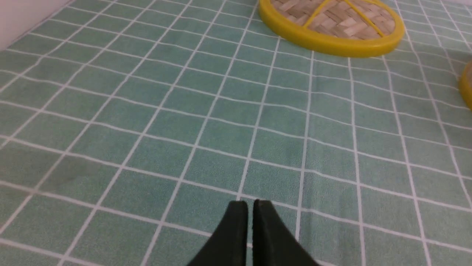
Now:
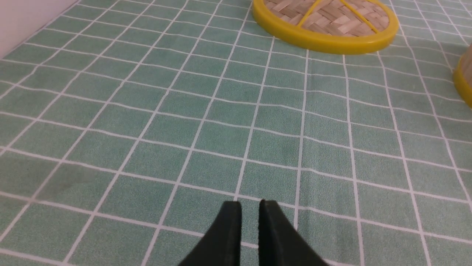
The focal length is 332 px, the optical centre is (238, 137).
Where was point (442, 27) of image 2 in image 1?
[448, 34]
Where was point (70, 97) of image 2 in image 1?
[75, 89]
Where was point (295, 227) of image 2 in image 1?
[297, 229]
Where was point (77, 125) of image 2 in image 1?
[81, 118]
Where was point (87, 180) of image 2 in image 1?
[90, 174]
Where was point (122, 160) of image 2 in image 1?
[126, 154]
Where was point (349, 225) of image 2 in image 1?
[351, 230]
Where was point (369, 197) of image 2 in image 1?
[372, 201]
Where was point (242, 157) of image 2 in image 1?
[245, 156]
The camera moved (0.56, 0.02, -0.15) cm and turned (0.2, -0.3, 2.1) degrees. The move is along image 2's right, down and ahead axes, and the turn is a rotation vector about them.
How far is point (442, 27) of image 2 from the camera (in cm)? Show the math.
Match in image 1: (448, 34)
Lens distortion: small
With the camera's turn undone = (448, 34) rotated by (-0.2, 0.3, -2.1) degrees = (446, 27)
Disparity in x = 446 − 442 = 4 px, too small to triangulate
Depth by eye ≈ 54.9 cm
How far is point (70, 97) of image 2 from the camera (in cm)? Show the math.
Match in image 1: (75, 89)
Lens distortion: small
With the camera's turn undone = (75, 89) rotated by (-0.2, 0.3, -2.1) degrees = (76, 96)
Disparity in x = 76 − 70 = 6 px, too small to triangulate
Depth by eye ≈ 33.5 cm
